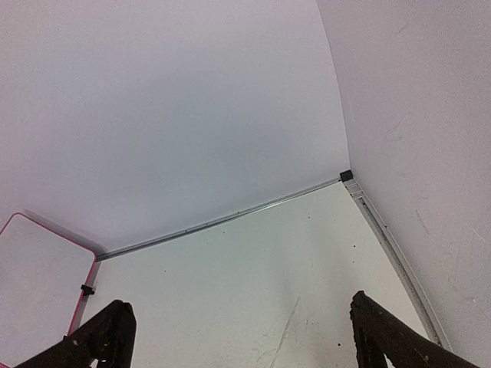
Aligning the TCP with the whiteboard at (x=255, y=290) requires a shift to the right.
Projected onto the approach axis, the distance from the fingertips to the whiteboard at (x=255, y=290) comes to 274 millimeters.
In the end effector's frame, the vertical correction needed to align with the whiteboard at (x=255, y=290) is 304 millimeters down.
